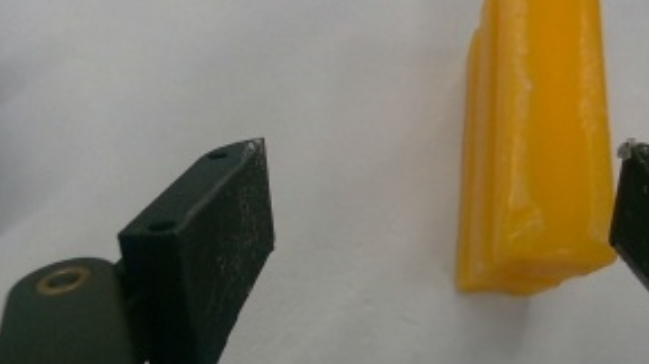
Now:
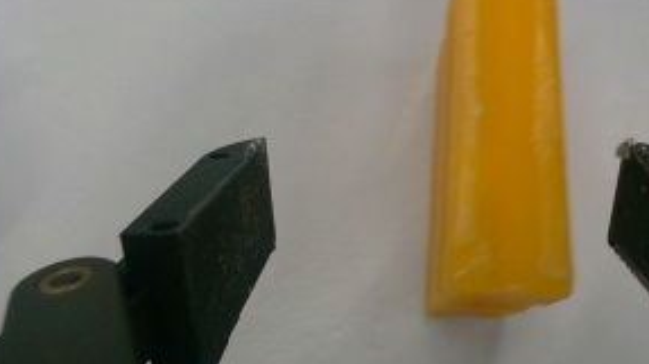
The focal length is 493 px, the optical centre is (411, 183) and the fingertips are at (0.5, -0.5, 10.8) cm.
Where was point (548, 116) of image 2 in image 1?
[593, 95]
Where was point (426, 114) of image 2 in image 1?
[456, 101]
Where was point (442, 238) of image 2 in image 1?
[487, 208]
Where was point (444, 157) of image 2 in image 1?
[485, 135]
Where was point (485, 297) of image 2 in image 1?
[531, 263]
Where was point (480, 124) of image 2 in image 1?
[530, 100]
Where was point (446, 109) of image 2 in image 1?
[488, 90]
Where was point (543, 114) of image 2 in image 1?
[589, 92]
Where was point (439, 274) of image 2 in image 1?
[486, 241]
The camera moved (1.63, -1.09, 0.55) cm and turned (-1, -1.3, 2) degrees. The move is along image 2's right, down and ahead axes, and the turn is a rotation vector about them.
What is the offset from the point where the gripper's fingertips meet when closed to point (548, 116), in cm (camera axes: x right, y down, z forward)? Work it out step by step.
In image 1: (593, 95)
Lens distortion: small
Without the rotation = (593, 95) rotated by (1, 1.3, -2) degrees = (603, 79)
Parallax in x = 603 - 548 = 55 px
Pixels from centre = 603 - 411 = 192 px
Depth = (focal length · move right - pixels from centre · move ahead) / parallax = (493 · 1.63 - 192 · 0.55) / 55 = (803.59 - 105.6) / 55 = 697.99 / 55 = 12.7 cm
Right of the camera = (x - centre x) · depth / focal length = (548 - 411) · 12.7 / 493 = 3.5 cm
Down from the camera = (y - centre y) · depth / focal length = (116 - 183) · 12.7 / 493 = -1.7 cm
From the fingertips = (right, down, depth) - fingertips = (3.5, -1.7, 12.7) - (0.5, -0.5, 10.8) = (3.0, -1.2, 1.9) cm
Would the fingertips close on that exact spot? no
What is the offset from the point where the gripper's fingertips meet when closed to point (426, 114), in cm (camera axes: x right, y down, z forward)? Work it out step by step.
In image 1: (456, 101)
Lens distortion: small
Without the rotation = (456, 101) rotated by (1, 1.3, -2) degrees = (464, 90)
Parallax in x = 464 - 426 = 38 px
Pixels from centre = 464 - 411 = 53 px
Depth = (focal length · move right - pixels from centre · move ahead) / parallax = (493 · 1.63 - 53 · 0.55) / 38 = (803.59 - 29.15) / 38 = 774.44 / 38 = 20.4 cm
Right of the camera = (x - centre x) · depth / focal length = (426 - 411) · 20.4 / 493 = 0.6 cm
Down from the camera = (y - centre y) · depth / focal length = (114 - 183) · 20.4 / 493 = -2.9 cm
From the fingertips = (right, down, depth) - fingertips = (0.6, -2.9, 20.4) - (0.5, -0.5, 10.8) = (0.1, -2.4, 9.6) cm
Would the fingertips close on that exact spot? no
